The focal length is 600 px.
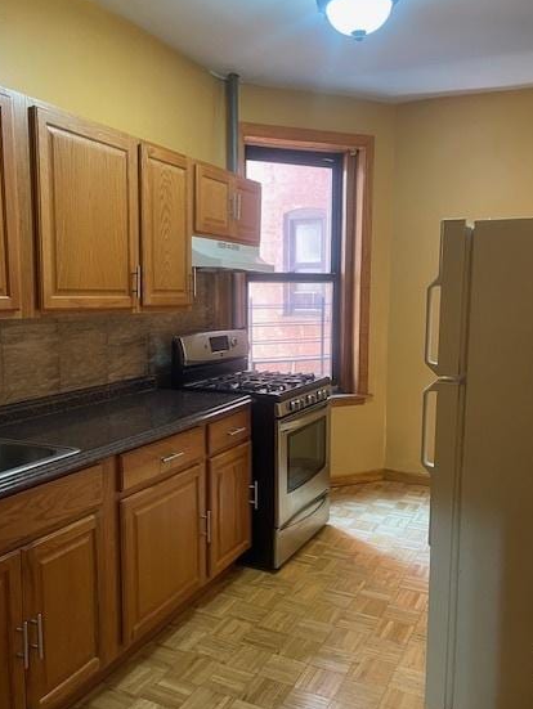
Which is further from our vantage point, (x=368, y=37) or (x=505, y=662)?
(x=368, y=37)

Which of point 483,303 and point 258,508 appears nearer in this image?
point 483,303

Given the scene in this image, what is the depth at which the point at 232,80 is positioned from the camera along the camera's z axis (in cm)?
358

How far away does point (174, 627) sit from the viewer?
8.19 feet

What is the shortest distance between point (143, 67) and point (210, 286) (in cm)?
123

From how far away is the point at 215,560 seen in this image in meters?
2.68

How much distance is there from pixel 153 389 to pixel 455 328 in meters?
1.76

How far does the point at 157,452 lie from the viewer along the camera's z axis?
2240 millimetres

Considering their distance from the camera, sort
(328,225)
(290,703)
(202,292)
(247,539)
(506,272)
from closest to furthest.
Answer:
(506,272) → (290,703) → (247,539) → (202,292) → (328,225)

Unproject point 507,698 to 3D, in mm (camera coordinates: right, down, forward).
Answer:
(729, 1038, 1810)

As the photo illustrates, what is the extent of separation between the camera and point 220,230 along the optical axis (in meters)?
3.15

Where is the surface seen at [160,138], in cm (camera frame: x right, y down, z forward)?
(-56, -113, 315)

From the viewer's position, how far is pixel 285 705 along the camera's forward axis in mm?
2041

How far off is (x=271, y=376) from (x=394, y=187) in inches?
68.6

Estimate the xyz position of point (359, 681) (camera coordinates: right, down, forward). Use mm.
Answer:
(341, 1198, 2184)

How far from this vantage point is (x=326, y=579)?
2.94 m

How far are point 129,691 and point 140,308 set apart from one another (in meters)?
1.48

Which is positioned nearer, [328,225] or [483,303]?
[483,303]

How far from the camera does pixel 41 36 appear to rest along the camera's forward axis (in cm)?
245

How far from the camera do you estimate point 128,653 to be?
2258 mm

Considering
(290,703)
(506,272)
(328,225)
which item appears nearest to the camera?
(506,272)

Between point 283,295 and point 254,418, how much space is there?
136 centimetres

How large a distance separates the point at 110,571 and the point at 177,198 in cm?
165
